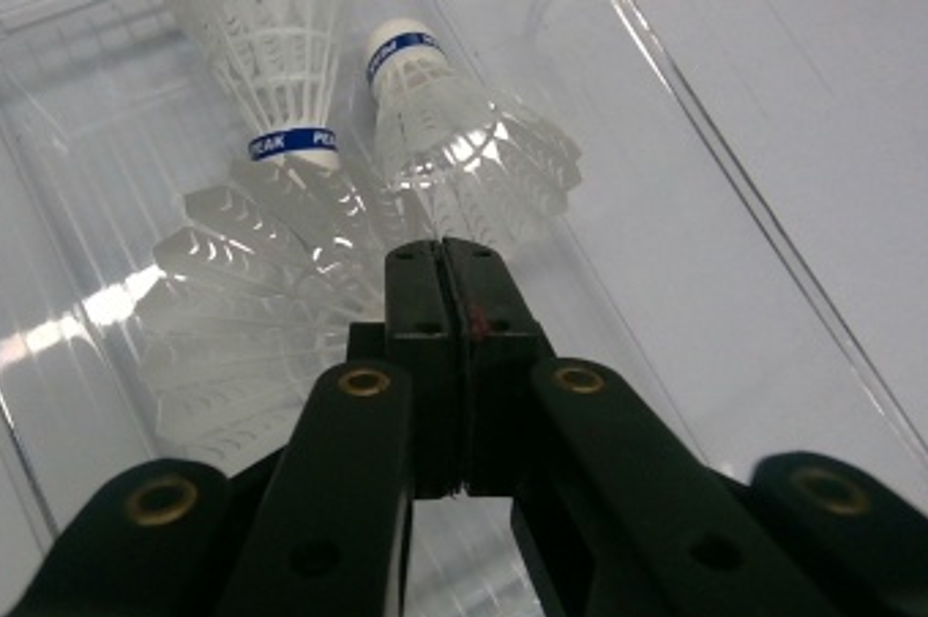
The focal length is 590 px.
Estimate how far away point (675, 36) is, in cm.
22.6
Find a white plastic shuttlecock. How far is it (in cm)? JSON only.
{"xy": [468, 148], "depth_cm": 15.8}
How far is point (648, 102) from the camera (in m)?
0.219
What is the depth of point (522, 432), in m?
0.085
